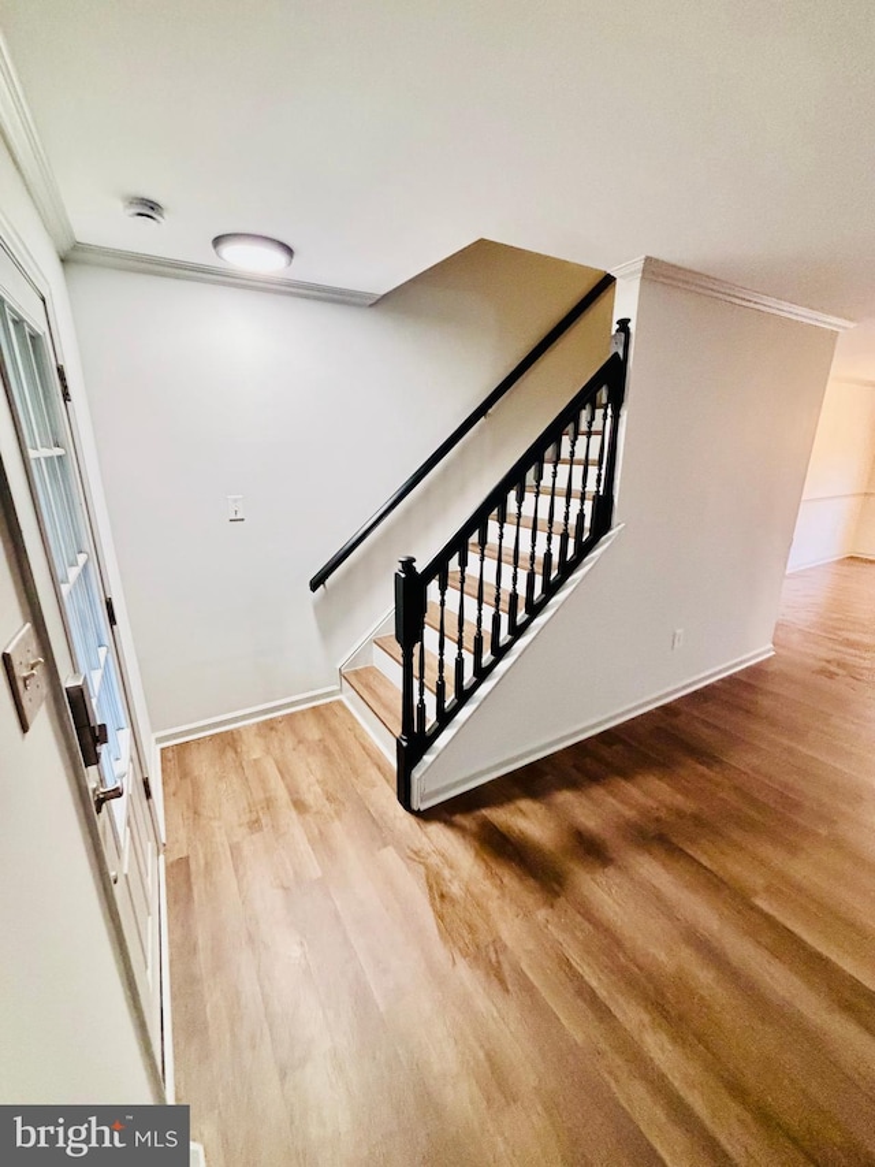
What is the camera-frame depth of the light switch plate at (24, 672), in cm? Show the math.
Edge pixels: (28, 623), (25, 734)
Physical size across the line of sight: about 14.6 cm
Apparent size = sqrt((28 - 25)^2 + (734 - 623)^2) = 111 px
Focal length: about 470 px
Depth = focal length * physical size / apparent size = 470 * 14.6 / 111 = 61.8 cm
